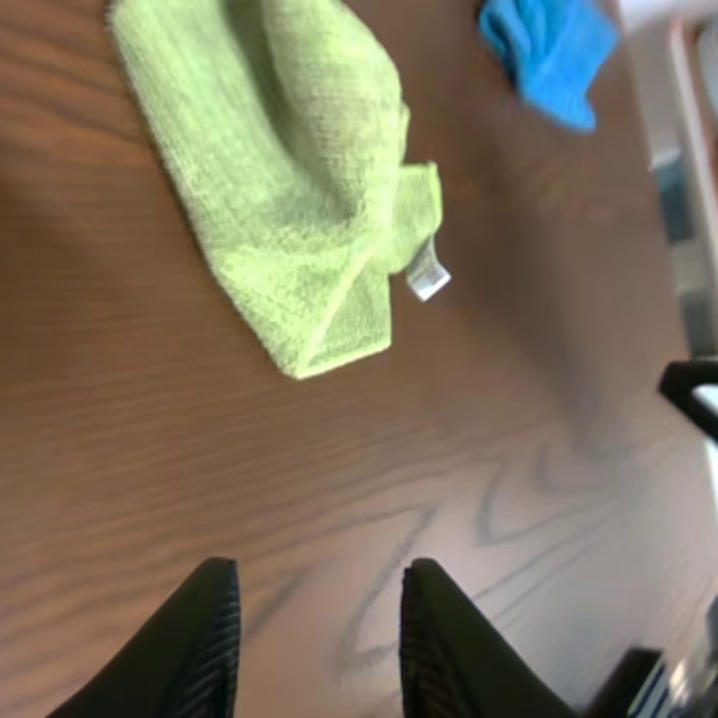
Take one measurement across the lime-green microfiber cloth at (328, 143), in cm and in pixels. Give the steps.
True size ≈ 9.7 cm
Edge pixels: (185, 202), (406, 111)
Size in the image = sqrt((406 - 185)^2 + (202 - 111)^2) = 239 px
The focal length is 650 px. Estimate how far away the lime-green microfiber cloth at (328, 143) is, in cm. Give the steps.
Depth = focal length * true size / size in the image = 650 * 9.7 / 239 = 26.4 cm
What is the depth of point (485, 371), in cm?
43.1
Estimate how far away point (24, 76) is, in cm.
22.5
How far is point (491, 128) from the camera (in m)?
0.491
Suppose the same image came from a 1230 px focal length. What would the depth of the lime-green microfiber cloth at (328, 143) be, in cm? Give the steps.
Depth = focal length * true size / size in the image = 1230 * 9.7 / 239 = 49.9 cm
